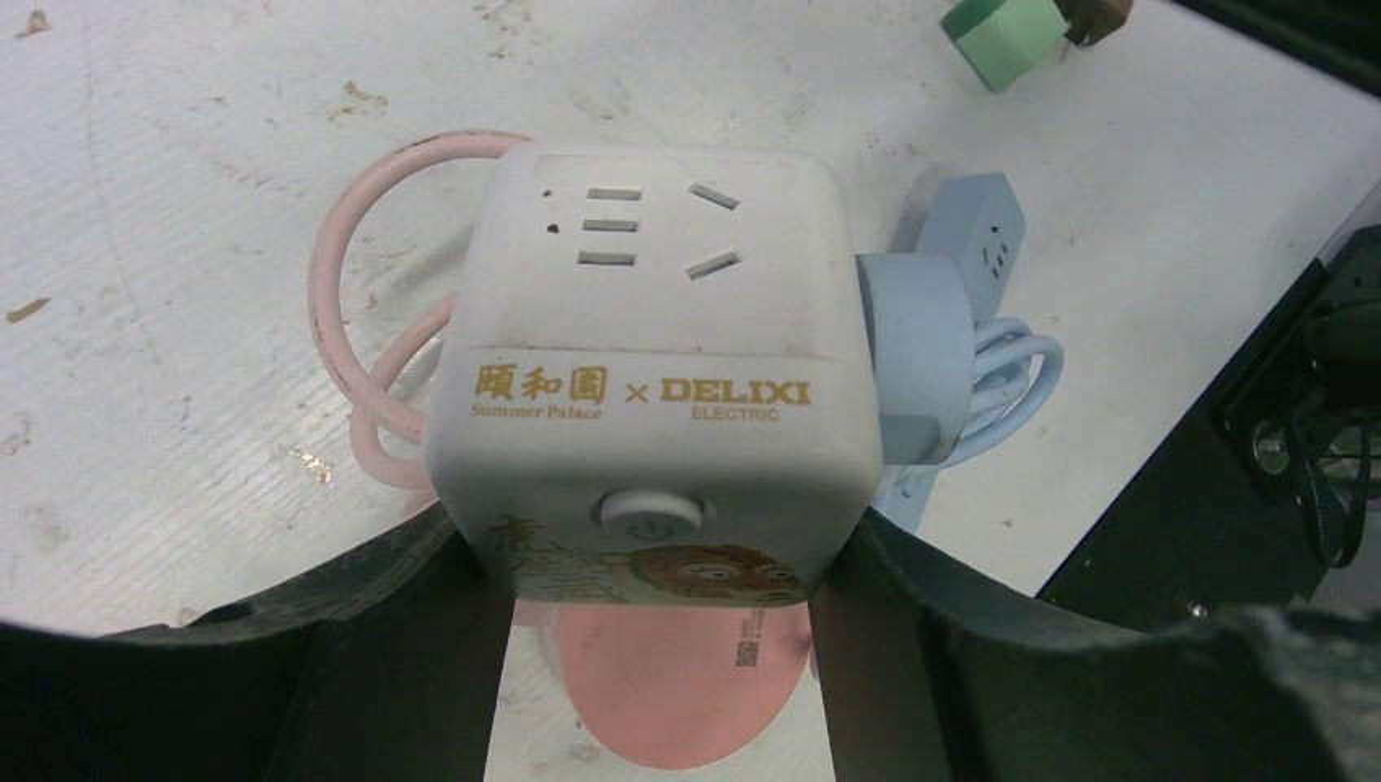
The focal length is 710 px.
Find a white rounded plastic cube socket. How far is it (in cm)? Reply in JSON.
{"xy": [653, 373], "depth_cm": 8.3}
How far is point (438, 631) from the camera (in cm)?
9.9
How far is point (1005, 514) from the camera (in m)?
0.340
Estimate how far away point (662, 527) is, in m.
0.088
